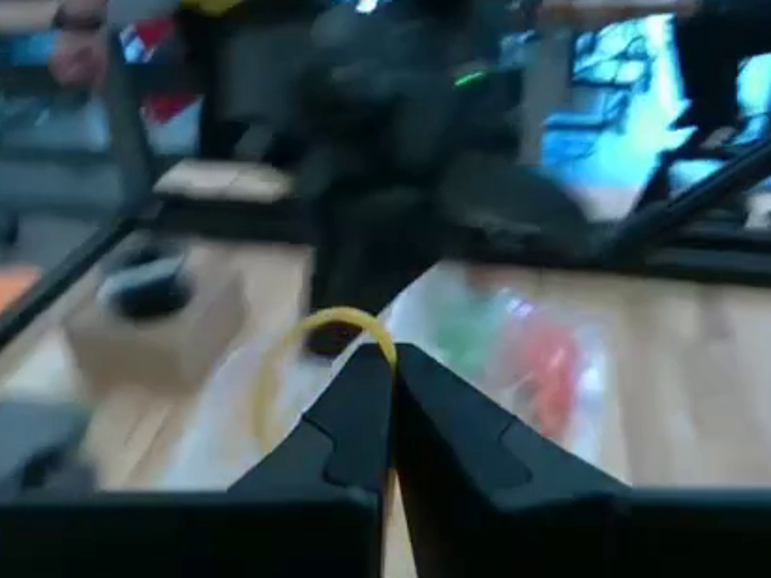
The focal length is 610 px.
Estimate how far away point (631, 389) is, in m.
0.427
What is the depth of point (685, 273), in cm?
52.1
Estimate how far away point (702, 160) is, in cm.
233.2
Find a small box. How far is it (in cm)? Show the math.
Position in the image: (164, 351)
Opposite edges: (79, 366), (244, 305)
Size in pixels = sqrt((244 - 79)^2 + (366 - 305)^2) = 176 px
Real size: about 13.8 cm
Depth = focal length * real size / size in pixels = 610 * 13.8 / 176 = 47.8 cm
